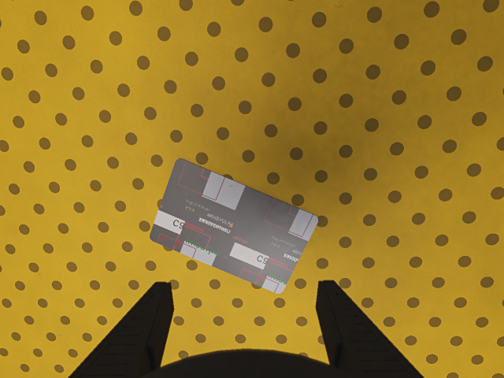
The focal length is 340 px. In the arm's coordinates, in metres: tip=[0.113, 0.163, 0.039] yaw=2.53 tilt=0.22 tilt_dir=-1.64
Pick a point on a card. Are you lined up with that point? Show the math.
Card: at (231, 226)
Spot straight below the gripper: (257, 232)
Error right in the image ~ -0.015 m
Error up in the image ~ 0.003 m
Image right, in the arm's axes = (cos(yaw), sin(yaw)) = (cos(2.53), sin(2.53)) = (-0.819, 0.574)
Image up, in the arm's axes = (-sin(yaw), cos(yaw)) = (-0.574, -0.819)
Move = error right * image right + error up * image up = -0.015 * (-0.819, 0.574) + 0.003 * (-0.574, -0.819) = (0.011, -0.011) m
New position = tip + move = (0.113, 0.163) + (0.011, -0.011) = (0.124, 0.152) m
Distance to move = sqrt(0.011**2 + (-0.011)**2) = 0.016 m
Lined up (within 0.02 m)? 0.016 < 0.02, so yes
